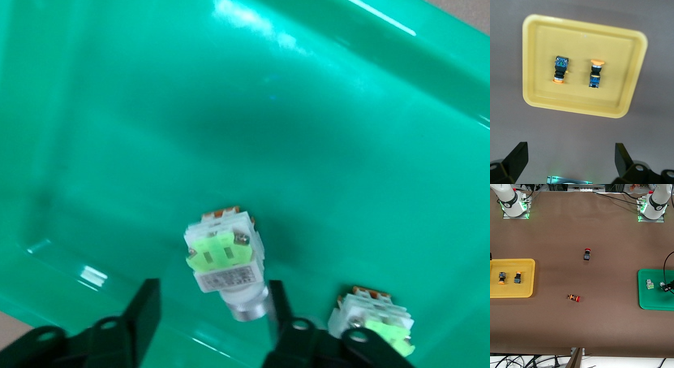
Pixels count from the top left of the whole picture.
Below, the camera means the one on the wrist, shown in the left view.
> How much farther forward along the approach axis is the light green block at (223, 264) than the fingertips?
0.8 centimetres
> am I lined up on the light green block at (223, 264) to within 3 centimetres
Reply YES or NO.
YES
